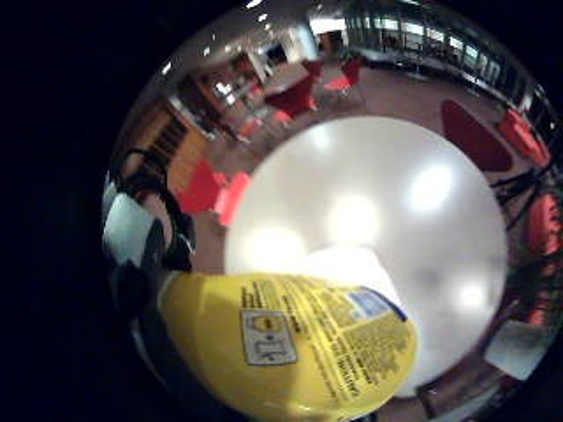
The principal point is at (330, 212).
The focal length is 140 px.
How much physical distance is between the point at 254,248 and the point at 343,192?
12.46 inches

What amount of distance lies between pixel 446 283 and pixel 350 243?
263 millimetres

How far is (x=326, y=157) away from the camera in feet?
1.406

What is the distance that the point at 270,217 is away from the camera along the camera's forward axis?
16.32 inches

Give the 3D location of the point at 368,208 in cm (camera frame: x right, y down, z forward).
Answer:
(9.4, -1.1, 34.6)

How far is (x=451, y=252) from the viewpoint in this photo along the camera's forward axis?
25.8 centimetres

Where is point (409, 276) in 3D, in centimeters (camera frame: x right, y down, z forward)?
(17.9, 14.6, 27.5)

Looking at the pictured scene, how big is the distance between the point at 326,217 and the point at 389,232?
16.0 centimetres

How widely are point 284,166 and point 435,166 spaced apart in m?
0.487

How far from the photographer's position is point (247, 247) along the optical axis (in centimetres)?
40.6

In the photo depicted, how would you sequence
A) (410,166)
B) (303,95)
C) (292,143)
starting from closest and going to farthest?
(410,166) → (292,143) → (303,95)

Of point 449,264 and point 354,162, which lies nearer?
point 449,264

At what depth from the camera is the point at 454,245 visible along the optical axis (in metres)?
0.259

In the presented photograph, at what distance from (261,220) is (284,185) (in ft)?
0.437

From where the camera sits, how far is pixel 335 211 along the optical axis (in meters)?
0.365

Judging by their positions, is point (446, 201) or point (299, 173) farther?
point (299, 173)

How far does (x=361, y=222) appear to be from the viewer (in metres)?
0.340

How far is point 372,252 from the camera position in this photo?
0.309 meters

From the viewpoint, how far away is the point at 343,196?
37.2 cm

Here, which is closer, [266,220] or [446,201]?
[446,201]

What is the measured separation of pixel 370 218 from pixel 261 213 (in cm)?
33.0

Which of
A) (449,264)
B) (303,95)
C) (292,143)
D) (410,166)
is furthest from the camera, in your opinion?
(303,95)

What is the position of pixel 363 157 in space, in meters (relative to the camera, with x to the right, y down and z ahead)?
(0.096, -0.162, 0.395)
